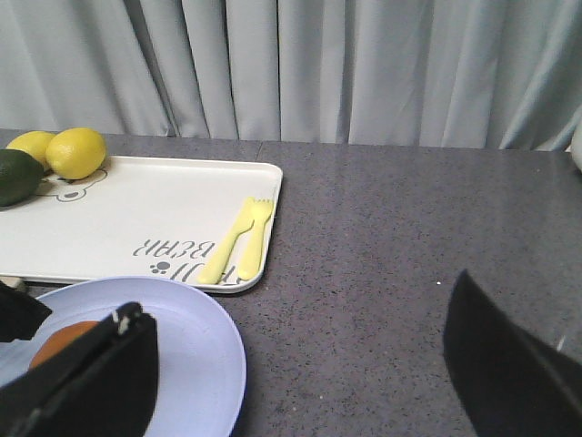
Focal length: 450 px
what depth is the spot at (172, 206) at
(Unit: centimetres)
56.6
Which one is deeper in the image, the spot at (489, 304) or the spot at (393, 320)?
spot at (393, 320)
Range to the spot at (92, 201) (centimetres)?
57.6
If I drew a straight line from the spot at (172, 206) to the spot at (22, 133), how long would it be (centimetres)?
38.3
Need to know if the spot at (476, 155) is further from the camera than the spot at (269, 386). Yes or no?
yes
Give me the range from the camera to the spot at (22, 133). (Unit: centimetres)
76.4
